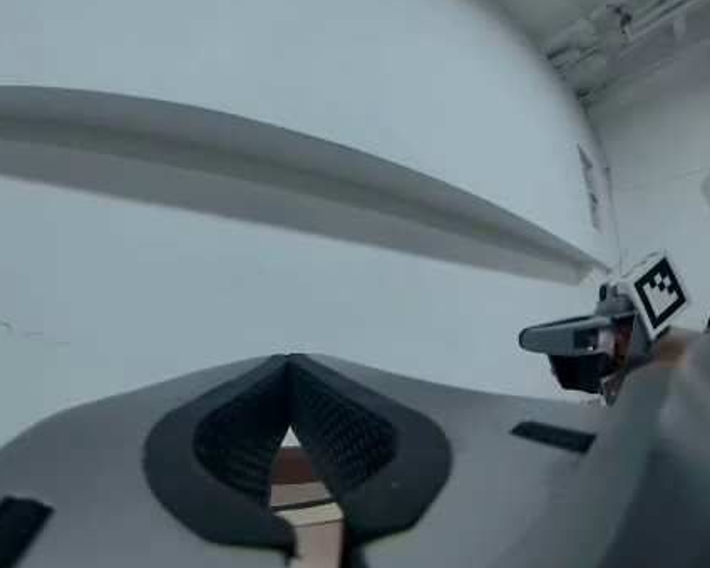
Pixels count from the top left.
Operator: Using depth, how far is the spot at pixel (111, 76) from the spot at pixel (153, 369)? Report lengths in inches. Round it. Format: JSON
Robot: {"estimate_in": 24}
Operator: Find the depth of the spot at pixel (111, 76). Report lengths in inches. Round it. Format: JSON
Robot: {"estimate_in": 8}
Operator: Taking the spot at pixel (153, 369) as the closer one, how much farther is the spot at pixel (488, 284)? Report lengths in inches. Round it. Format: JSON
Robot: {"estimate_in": 20}
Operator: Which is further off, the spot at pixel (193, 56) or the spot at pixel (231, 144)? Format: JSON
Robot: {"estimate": "spot at pixel (231, 144)"}
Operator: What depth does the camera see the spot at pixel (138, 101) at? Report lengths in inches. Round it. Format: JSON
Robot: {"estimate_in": 10}
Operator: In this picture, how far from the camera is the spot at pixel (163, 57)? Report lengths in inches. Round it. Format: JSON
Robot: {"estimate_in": 10}
